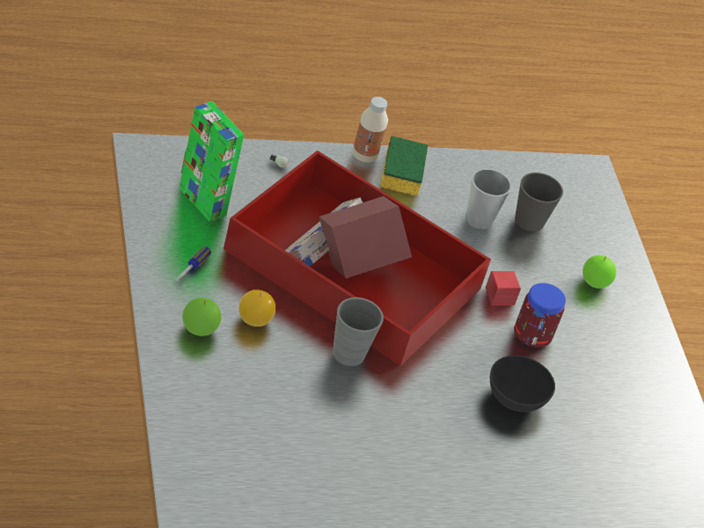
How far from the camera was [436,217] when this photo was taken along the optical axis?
136.87 inches

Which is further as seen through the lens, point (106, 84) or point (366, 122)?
point (106, 84)

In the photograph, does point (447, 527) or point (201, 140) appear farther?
point (201, 140)

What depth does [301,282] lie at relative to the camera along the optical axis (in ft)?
10.597

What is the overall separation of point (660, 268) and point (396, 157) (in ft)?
3.800

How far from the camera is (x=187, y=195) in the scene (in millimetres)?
3374

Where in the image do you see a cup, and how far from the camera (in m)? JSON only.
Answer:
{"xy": [355, 330], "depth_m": 3.091}

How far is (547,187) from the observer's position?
11.495 ft

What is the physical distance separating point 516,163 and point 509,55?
4.435ft

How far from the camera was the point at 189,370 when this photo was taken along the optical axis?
121.47 inches

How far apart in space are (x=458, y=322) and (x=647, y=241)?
1.338 metres

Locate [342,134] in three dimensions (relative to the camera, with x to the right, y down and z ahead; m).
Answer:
(-0.022, -0.312, 4.570)

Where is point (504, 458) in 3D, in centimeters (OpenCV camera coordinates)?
(24.8, 31.5, 309.1)

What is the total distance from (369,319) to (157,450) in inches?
17.15

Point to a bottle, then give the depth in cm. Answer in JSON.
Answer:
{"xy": [370, 131], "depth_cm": 349.6}

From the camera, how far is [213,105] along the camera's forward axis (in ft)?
10.732

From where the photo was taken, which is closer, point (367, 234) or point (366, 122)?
point (367, 234)

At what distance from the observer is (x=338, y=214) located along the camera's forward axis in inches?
129.12

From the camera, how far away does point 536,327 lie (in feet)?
10.659
